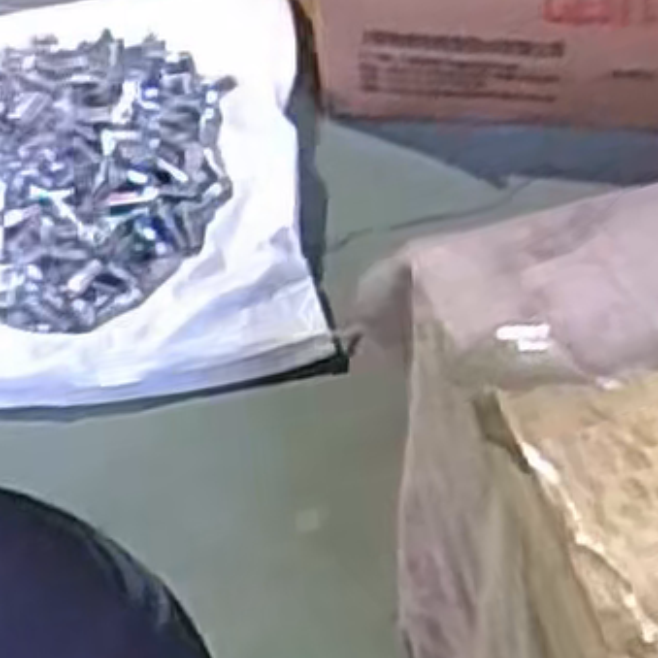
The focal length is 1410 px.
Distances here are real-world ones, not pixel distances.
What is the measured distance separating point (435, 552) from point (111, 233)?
47.2 cm

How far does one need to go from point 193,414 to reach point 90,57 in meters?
0.467

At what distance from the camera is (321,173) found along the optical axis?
1.157m

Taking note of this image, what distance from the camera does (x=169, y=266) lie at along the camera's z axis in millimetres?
1027

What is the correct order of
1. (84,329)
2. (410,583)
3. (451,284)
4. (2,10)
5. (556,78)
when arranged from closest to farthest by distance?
1. (451,284)
2. (410,583)
3. (84,329)
4. (556,78)
5. (2,10)

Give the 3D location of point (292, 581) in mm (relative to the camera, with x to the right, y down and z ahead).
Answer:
(-22, 147, 828)

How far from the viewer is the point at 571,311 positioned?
0.520 m

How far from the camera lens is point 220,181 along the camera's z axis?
1109mm

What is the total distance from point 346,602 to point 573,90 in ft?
1.662

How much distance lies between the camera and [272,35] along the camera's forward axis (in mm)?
1257

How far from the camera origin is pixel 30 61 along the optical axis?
1259 mm

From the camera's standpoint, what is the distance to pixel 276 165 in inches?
43.34

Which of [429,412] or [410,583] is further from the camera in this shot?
[410,583]

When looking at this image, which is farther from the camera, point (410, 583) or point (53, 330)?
point (53, 330)

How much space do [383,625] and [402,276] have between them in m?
0.248

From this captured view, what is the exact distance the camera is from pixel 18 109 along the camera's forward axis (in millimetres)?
1174

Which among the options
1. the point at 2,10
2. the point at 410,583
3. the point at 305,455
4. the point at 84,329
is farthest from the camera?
the point at 2,10

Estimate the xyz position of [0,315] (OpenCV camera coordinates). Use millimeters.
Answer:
(-232, -10, 995)

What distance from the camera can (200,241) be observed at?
41.57 inches

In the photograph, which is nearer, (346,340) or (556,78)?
(346,340)

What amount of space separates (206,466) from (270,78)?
43.8cm

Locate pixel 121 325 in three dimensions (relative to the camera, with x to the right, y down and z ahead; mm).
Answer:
(-142, -3, 967)

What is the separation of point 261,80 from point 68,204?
23.8cm
